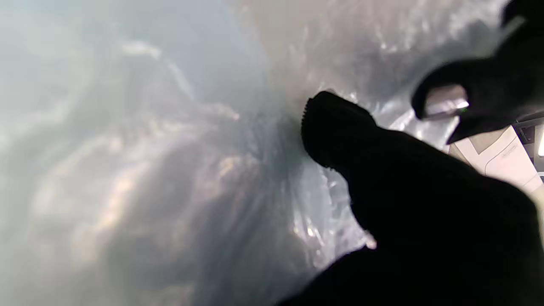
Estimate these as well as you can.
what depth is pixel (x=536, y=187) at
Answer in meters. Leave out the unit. 0.81
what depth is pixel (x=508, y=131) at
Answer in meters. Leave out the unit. 0.80
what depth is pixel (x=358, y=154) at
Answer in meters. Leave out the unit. 0.07
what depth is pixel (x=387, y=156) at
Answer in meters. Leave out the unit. 0.06
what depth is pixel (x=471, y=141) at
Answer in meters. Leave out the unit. 0.74
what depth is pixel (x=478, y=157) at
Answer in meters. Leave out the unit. 0.74
